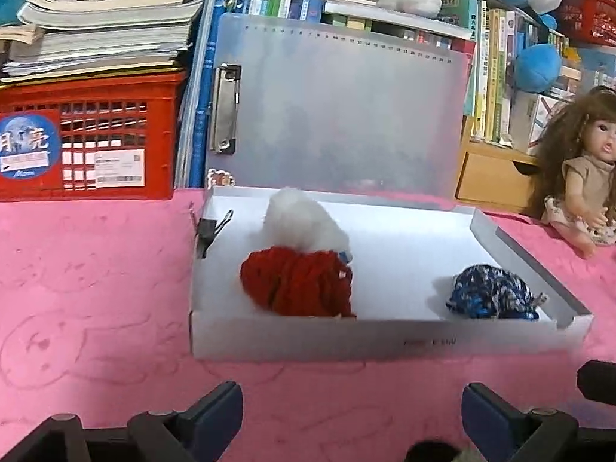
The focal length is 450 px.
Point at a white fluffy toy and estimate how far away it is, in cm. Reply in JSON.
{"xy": [300, 225], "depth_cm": 31.6}
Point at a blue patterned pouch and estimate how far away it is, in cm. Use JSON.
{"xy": [495, 293], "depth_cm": 31.7}
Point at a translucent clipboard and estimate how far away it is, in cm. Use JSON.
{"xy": [339, 114], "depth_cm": 50.4}
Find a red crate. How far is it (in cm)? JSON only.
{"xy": [40, 144], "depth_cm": 39.4}
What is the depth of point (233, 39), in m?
0.42
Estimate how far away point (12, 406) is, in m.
0.19
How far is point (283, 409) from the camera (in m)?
0.24
